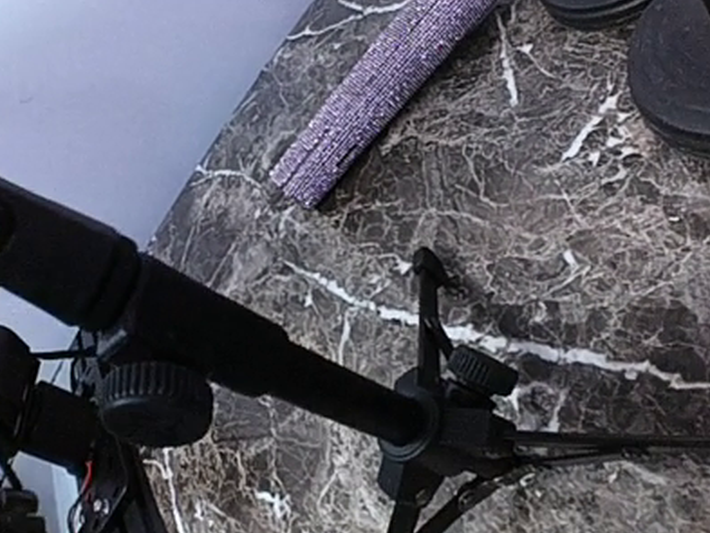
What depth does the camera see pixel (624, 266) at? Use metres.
0.218 m
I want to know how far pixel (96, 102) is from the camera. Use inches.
23.0 in
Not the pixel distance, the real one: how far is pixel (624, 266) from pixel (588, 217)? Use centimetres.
3.1 cm
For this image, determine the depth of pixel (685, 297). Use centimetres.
19.4 cm
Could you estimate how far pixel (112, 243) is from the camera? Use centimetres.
11.0 cm
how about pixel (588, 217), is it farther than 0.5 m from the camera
no
